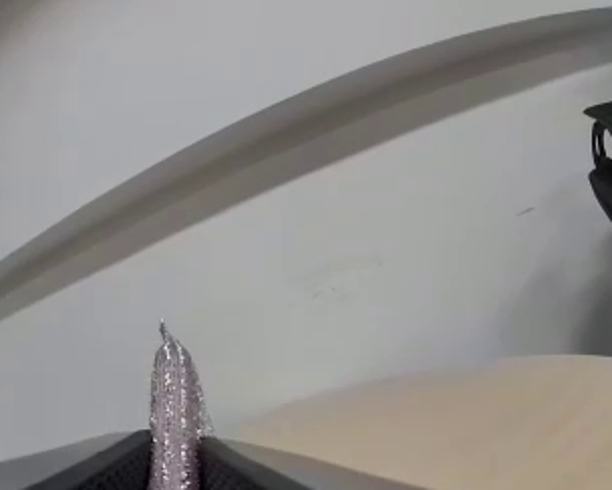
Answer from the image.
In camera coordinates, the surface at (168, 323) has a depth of 0.84 m.
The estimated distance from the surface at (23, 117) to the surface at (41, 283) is 0.69 m.
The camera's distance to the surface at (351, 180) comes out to 0.93 m.
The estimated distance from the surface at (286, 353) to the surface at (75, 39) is 1.41 m.
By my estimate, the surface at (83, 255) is 0.87 m from the camera.
